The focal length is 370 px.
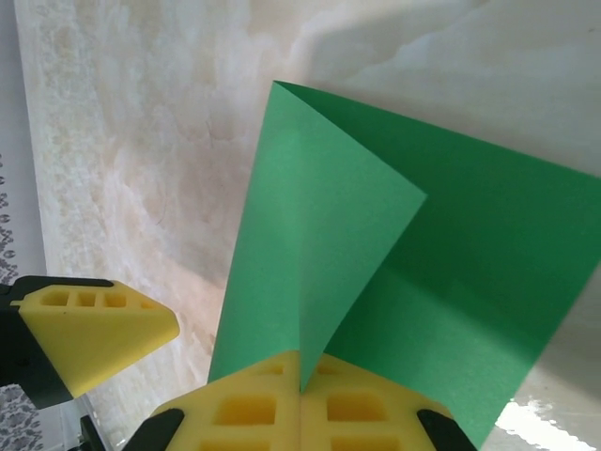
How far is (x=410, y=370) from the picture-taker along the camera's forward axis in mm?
112

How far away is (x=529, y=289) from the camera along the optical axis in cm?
8.6

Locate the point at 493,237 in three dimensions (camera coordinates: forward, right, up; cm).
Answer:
(9.0, 4.7, -0.2)

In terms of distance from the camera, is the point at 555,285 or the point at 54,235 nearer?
the point at 555,285

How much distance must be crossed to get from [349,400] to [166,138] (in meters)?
0.184

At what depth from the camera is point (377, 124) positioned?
4.23 inches

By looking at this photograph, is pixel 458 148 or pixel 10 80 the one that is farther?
pixel 10 80

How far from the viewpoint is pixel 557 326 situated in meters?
0.084

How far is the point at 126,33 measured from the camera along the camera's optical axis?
0.228 m

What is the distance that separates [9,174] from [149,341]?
53.2 centimetres

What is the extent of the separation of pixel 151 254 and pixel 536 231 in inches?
9.06

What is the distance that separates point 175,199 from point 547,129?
0.605ft

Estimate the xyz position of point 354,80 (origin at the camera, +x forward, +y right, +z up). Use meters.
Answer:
(0.114, 0.017, 0.046)

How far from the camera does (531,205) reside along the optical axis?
0.083 metres

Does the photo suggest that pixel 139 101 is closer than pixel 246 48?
No

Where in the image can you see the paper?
[319, 216]

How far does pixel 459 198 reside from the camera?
94mm

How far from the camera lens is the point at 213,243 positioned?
19.0cm
